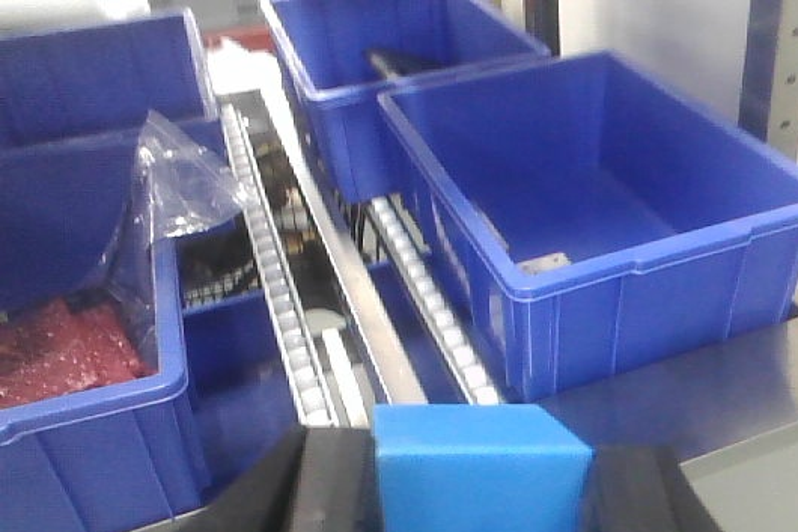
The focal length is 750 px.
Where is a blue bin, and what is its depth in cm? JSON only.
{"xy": [640, 204], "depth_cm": 100.2}
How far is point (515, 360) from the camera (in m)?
0.721
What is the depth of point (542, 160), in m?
1.056
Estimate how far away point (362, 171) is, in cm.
102.2
